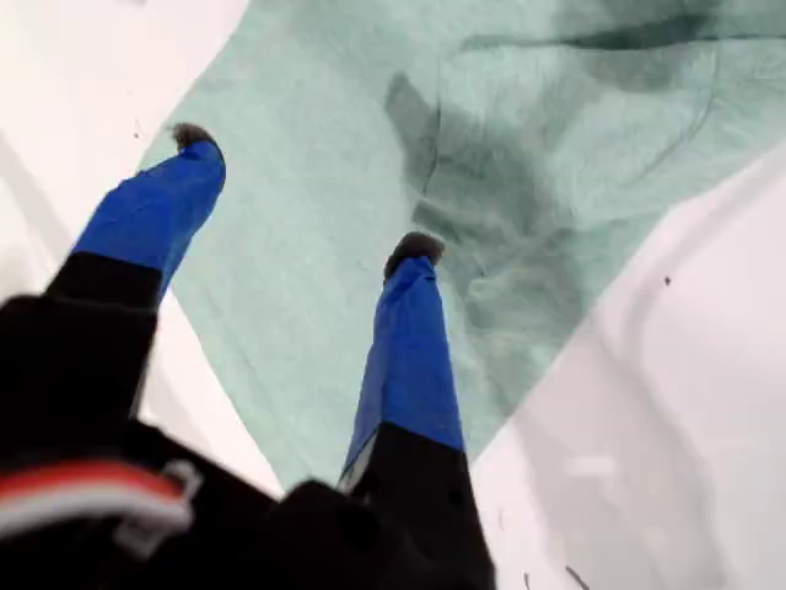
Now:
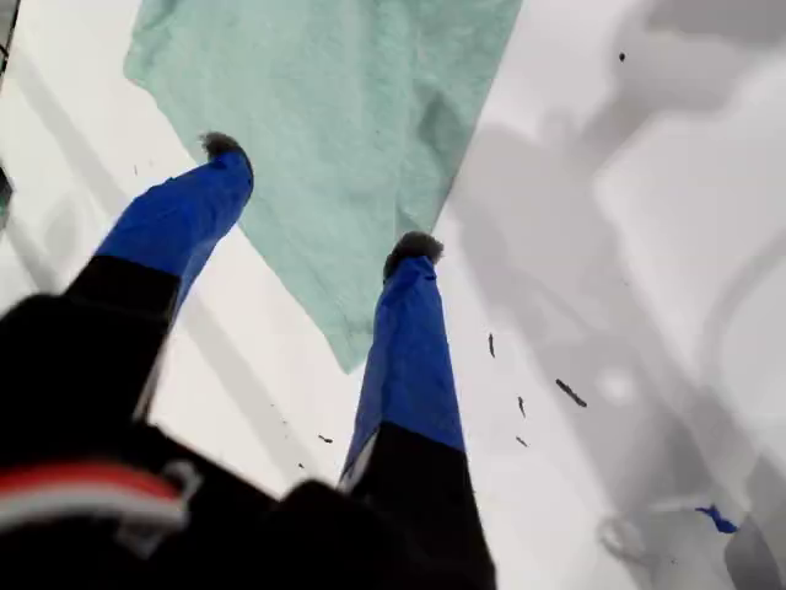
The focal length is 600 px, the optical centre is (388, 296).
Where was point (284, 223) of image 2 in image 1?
[276, 346]
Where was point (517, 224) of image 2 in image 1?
[522, 403]
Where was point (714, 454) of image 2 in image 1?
out of view
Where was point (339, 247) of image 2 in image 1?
[334, 381]
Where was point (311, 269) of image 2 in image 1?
[303, 395]
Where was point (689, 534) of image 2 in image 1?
out of view
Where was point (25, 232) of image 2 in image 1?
out of view
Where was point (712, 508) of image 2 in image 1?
out of view
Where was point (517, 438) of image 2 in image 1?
out of view
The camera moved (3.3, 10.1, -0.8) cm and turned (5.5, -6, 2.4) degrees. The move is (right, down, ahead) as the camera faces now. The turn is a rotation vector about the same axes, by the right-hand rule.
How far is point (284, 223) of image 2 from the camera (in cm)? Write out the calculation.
Same point in image 1: (276, 346)
Lens distortion: small
Corrected for the turn = (276, 346) rotated by (-5.5, 6, -2.4) degrees = (342, 407)
Disparity in y = 407 - 223 = 184 px
Pixels from centre = 407 - 296 = 111 px
Depth = (focal length * move down - pixels from centre * move ahead) / disparity = (600 * 10.1 - 111 * (-0.8)) / 184 = (6060 - (-88.8)) / 184 = 6148.8 / 184 = 33.4 cm
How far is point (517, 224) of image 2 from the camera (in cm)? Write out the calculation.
Same point in image 1: (522, 403)
Lens distortion: small
Corrected for the turn = (522, 403) rotated by (-5.5, 6, -2.4) degrees = (600, 461)
Disparity in y = 461 - 224 = 237 px
Pixels from centre = 461 - 296 = 165 px
Depth = (focal length * move down - pixels from centre * move ahead) / disparity = (600 * 10.1 - 165 * (-0.8)) / 237 = (6060 - (-132)) / 237 = 6192 / 237 = 26.1 cm
